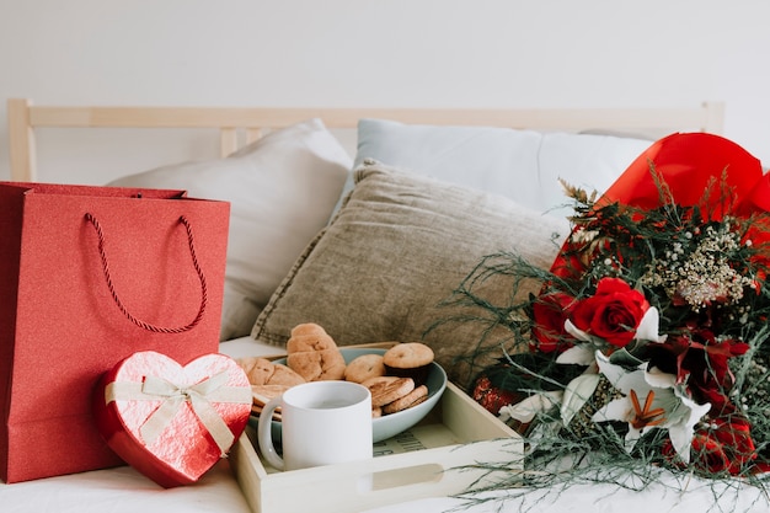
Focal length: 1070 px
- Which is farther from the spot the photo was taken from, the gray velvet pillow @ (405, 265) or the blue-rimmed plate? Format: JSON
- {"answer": "gray velvet pillow"}
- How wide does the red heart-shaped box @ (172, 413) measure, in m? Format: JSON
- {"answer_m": 0.16}
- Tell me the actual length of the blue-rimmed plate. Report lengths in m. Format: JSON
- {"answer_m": 0.23}
